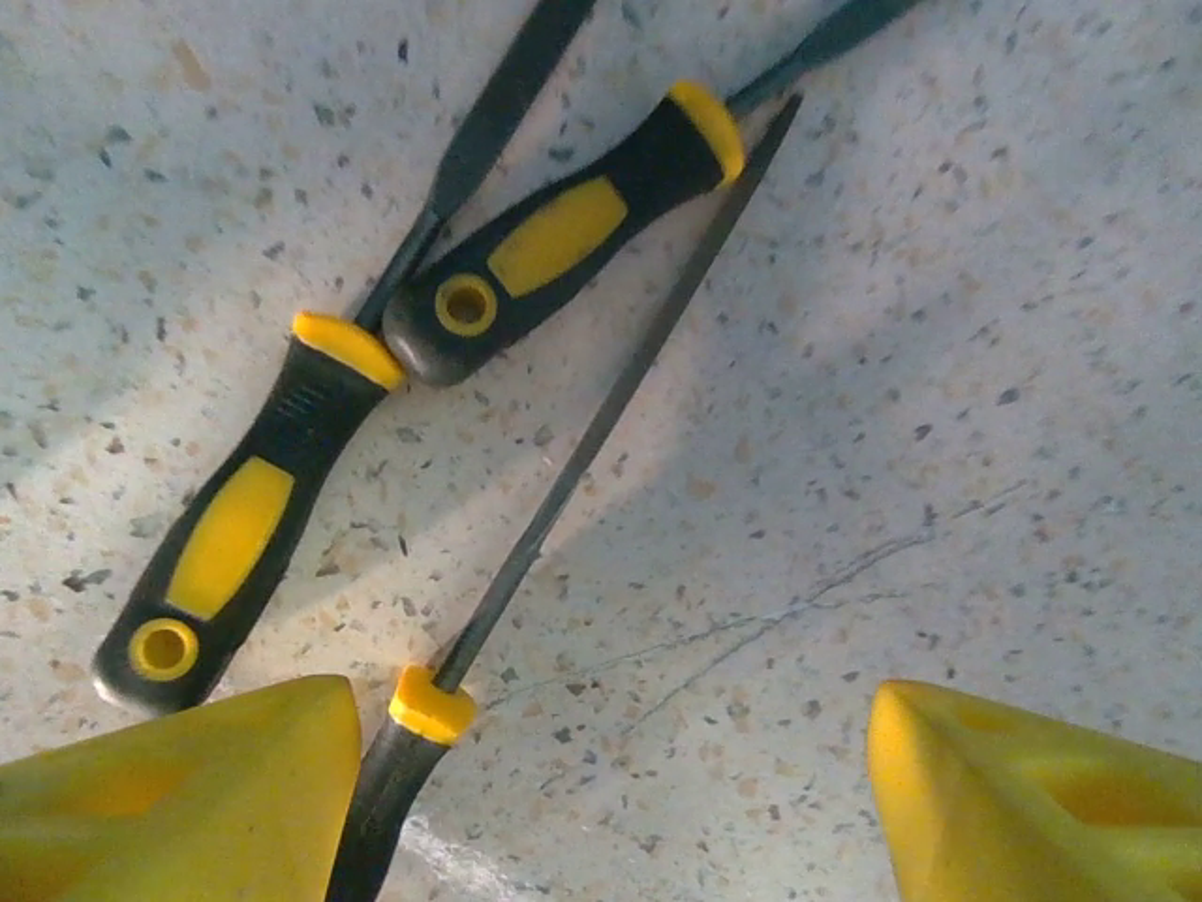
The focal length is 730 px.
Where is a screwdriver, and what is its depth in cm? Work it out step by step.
Location: (198, 600)
Opposite edges: (297, 318), (403, 381)
Span in the image = √((403 - 297)² + (381 - 318)²) = 123 px
Physical span ≈ 1.7 cm
Depth = focal length · physical span / span in the image = 730 · 1.7 / 123 = 10.1 cm
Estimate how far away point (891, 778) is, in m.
0.087
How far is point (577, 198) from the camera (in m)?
0.104
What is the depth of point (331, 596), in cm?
11.4
